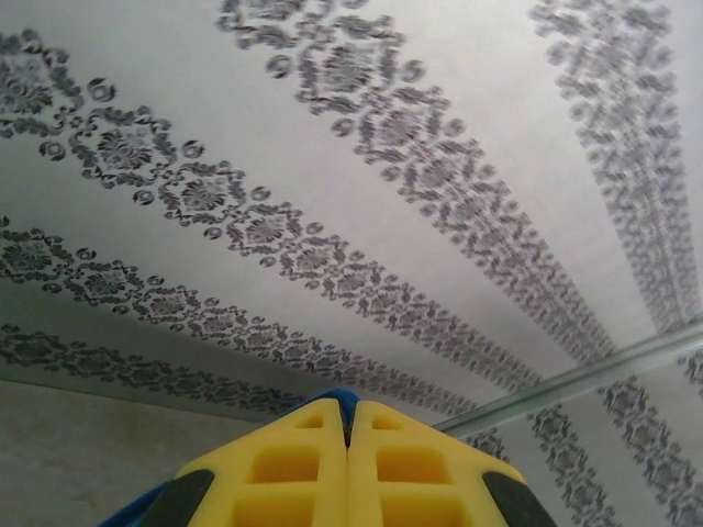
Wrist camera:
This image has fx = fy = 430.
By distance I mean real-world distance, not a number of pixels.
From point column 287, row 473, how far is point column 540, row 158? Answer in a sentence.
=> The 3D distance between point column 287, row 473 and point column 540, row 158 comes to 34.6 cm.
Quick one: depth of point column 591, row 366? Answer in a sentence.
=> From the lens, point column 591, row 366 is about 78.6 cm away.
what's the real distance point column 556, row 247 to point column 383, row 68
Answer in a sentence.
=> Point column 556, row 247 and point column 383, row 68 sit about 30.1 cm from each other.
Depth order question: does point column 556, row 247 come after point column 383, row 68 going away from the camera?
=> Yes.
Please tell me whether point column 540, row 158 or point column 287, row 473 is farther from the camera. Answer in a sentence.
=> Of point column 540, row 158 and point column 287, row 473, the one farther from the camera is point column 540, row 158.
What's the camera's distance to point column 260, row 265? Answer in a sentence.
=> The z-distance from the camera to point column 260, row 265 is 38.7 cm.
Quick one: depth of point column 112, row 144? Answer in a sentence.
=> The z-distance from the camera to point column 112, row 144 is 26.5 cm.
